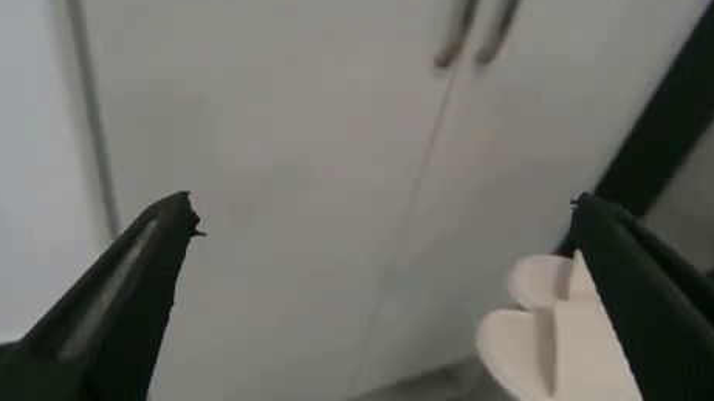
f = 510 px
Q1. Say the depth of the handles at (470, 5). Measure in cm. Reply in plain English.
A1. The handles at (470, 5) sits 37.4 centimetres from the camera.

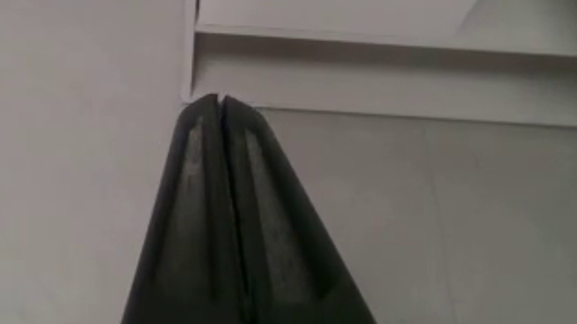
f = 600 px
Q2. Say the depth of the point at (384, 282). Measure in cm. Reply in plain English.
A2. The point at (384, 282) sits 68.4 centimetres from the camera.

